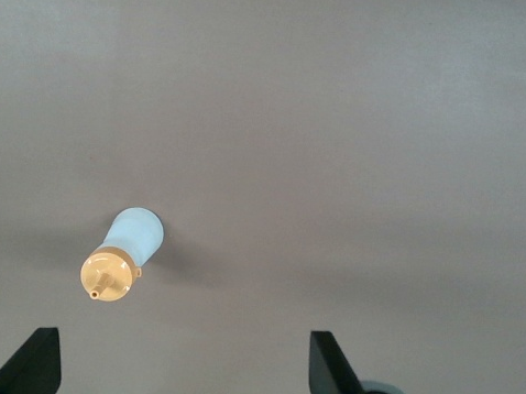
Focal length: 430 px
[request] which way to nudge the arm for the sauce @ 122,254, left or right
Tell me briefly.
[reply] Relative to the gripper, the sauce @ 122,254 is on the left.
[request] Along the approach direction, how far is the sauce @ 122,254 past the fingertips? Tell me briefly.
[reply] The sauce @ 122,254 lies ahead of the gripper tips, along the gripper axis, by 27.0 cm.
